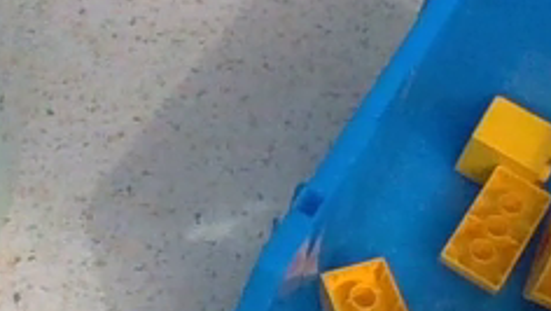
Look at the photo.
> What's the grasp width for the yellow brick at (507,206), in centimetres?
3 cm.
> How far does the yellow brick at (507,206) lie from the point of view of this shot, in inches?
18 in.
